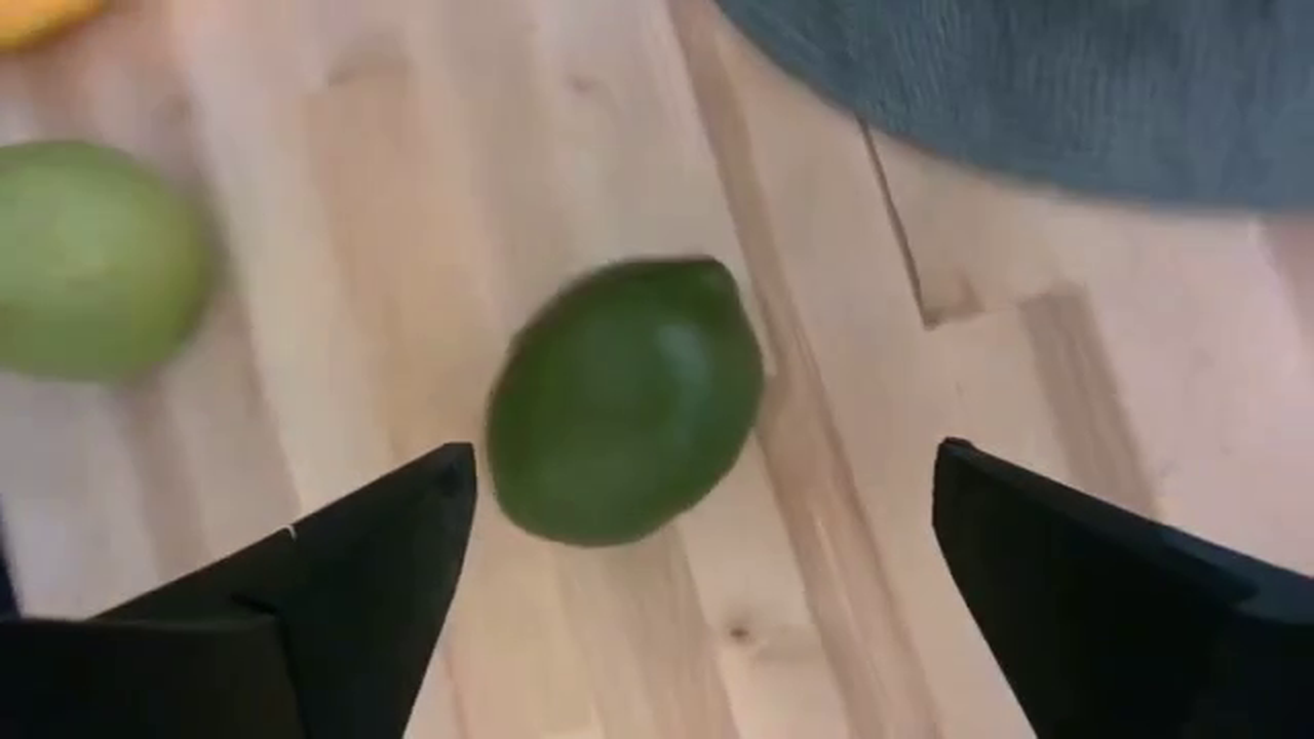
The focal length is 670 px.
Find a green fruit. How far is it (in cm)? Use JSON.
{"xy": [107, 259], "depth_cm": 20.7}
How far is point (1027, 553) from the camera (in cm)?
8.3
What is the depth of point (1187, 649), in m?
0.062
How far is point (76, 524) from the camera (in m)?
0.262
